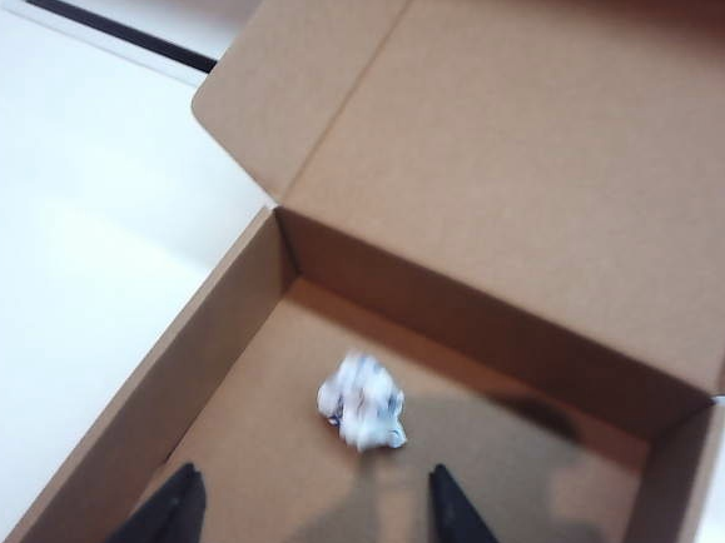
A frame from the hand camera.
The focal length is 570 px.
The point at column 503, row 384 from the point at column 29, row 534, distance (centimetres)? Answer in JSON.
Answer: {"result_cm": 20.4}
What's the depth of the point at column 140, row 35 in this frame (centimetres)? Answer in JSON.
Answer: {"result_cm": 43.4}
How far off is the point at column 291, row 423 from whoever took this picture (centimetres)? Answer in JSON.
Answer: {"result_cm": 27.7}
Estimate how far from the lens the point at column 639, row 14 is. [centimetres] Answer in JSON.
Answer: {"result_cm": 27.5}
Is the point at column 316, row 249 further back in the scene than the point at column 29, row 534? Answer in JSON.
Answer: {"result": true}
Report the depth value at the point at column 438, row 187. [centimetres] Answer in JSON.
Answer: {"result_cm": 25.9}
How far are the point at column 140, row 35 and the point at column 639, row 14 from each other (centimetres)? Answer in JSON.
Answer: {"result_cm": 34.6}
